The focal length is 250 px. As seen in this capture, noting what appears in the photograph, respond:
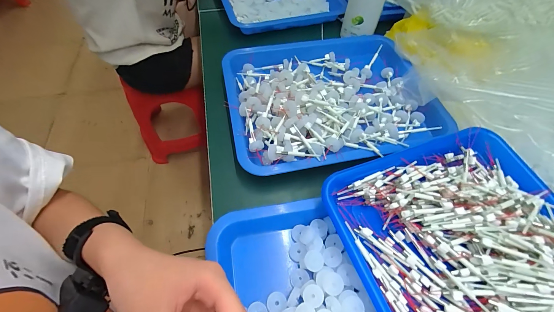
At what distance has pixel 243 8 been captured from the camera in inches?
22.52

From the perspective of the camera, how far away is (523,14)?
388 millimetres

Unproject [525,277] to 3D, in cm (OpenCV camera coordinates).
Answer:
(22.7, 11.1, 22.9)

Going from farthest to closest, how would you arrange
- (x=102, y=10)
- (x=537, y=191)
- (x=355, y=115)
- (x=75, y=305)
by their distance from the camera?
(x=102, y=10) → (x=355, y=115) → (x=537, y=191) → (x=75, y=305)

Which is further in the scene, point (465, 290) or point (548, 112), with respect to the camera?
point (548, 112)

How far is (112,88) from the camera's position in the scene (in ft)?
5.13

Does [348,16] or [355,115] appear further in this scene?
[348,16]

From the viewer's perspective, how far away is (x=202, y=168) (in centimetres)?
121.9

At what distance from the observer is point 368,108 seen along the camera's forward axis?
39.1 centimetres

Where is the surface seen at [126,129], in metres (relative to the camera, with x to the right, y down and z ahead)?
(-0.818, -0.144, 1.370)

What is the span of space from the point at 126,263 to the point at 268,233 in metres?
0.16

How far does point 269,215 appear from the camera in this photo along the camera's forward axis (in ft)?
0.97

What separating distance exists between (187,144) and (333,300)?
3.321ft

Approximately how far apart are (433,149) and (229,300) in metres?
0.28

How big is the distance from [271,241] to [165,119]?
1230 mm

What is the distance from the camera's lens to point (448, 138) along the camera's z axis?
1.043 ft

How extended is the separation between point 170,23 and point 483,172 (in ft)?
2.81

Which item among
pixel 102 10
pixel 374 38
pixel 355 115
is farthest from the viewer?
pixel 102 10

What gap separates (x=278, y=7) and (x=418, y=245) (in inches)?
21.23

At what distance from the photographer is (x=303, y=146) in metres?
0.35

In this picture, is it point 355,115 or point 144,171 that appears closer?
point 355,115

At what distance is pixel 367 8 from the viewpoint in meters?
0.47

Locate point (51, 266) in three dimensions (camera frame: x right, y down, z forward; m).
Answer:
(-0.243, 0.120, 0.272)
